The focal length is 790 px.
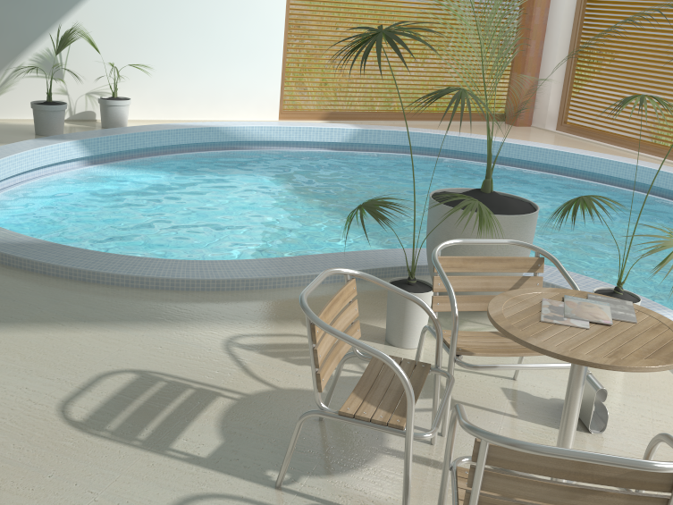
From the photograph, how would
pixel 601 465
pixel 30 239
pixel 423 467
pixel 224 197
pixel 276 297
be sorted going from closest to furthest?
1. pixel 601 465
2. pixel 423 467
3. pixel 276 297
4. pixel 30 239
5. pixel 224 197

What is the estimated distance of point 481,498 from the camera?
2229 millimetres

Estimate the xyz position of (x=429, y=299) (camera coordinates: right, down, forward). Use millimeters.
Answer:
(489, 249, 4238)

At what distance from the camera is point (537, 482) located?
85.2 inches

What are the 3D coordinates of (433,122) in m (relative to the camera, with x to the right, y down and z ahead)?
(1.53, -2.04, 12.52)

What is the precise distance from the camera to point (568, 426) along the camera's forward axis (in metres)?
3.01

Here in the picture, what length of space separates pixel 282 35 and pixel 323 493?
895cm

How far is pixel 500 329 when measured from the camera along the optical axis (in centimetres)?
279

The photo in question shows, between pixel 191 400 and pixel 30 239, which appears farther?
pixel 30 239

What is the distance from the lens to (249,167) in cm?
950

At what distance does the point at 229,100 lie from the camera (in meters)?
11.0

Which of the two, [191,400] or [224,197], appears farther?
[224,197]

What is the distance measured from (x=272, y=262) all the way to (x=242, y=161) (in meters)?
4.83

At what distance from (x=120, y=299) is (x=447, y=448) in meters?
2.58

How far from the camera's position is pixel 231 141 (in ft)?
34.2

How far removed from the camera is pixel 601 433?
3.62m

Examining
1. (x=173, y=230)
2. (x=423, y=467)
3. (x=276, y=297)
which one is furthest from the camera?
(x=173, y=230)

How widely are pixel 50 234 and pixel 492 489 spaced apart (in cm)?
509

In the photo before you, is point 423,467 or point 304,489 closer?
point 304,489

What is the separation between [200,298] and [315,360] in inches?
80.3

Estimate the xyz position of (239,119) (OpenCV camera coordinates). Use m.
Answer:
(-1.38, -1.89, 11.11)

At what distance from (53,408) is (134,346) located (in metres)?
0.69

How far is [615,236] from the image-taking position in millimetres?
7876
